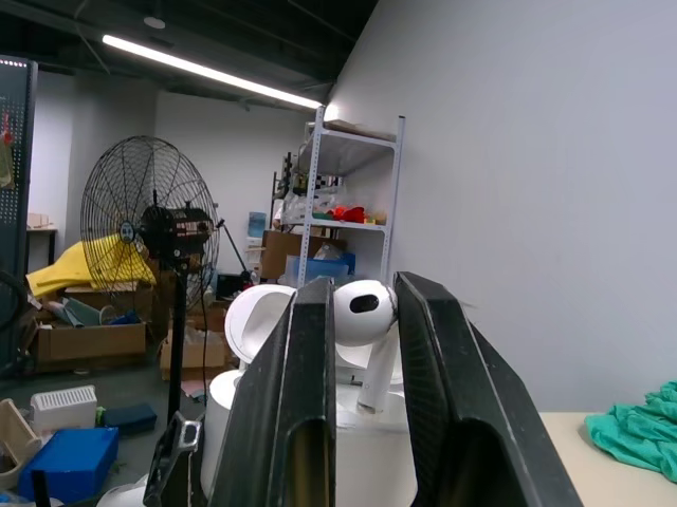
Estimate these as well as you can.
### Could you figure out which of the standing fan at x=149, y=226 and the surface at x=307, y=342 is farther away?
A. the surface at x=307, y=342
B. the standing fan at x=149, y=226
B.

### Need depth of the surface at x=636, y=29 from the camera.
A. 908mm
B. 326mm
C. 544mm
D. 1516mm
A.

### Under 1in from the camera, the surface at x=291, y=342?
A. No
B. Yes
A.

